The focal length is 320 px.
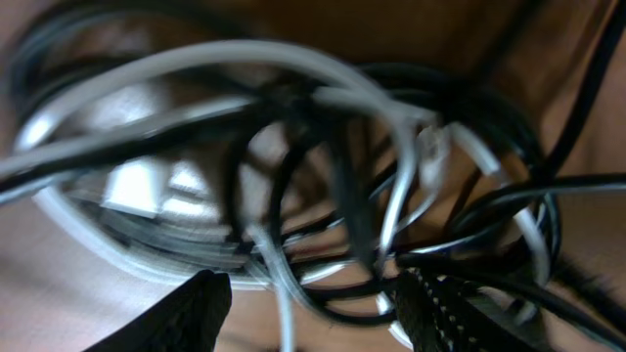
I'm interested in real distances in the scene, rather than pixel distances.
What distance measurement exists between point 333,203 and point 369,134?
0.098ft

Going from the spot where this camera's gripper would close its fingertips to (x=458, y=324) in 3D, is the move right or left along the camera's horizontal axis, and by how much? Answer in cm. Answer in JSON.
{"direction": "right", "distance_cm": 3.2}

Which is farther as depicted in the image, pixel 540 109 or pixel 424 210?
pixel 424 210

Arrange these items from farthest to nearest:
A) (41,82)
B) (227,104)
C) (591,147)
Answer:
(591,147)
(227,104)
(41,82)

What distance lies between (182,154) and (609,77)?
5.65 inches

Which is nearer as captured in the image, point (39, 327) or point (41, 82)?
point (41, 82)

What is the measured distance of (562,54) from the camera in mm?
94

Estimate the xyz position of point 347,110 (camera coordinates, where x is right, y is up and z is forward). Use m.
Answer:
(0.011, 0.022, 0.105)

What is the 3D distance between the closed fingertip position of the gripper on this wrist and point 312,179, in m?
0.040

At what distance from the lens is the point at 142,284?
12.0cm

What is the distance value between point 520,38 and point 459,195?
58 mm

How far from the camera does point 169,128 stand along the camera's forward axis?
10.0 cm

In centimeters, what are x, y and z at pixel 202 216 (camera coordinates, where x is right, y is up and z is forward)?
(-4.4, -1.5, 12.3)

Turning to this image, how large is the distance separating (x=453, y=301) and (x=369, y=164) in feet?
0.180

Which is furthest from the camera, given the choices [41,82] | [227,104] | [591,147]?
[591,147]

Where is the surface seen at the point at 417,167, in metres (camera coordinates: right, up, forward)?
(0.037, 0.003, 0.116)

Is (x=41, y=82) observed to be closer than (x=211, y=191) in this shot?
Yes

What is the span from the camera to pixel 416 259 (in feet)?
0.435

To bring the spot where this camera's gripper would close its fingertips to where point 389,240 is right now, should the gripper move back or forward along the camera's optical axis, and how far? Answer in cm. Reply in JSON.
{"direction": "forward", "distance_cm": 3.2}

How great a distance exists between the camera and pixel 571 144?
117mm

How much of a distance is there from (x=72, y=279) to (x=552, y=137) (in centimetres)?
17.8

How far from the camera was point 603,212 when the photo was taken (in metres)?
0.148

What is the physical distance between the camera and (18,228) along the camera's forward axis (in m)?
0.094

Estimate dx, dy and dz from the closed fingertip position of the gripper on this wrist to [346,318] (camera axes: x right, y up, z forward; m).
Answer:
(0.016, -0.033, 0.054)

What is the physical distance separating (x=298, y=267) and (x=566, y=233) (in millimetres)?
131

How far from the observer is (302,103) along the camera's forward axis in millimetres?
103

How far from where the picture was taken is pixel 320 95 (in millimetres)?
102
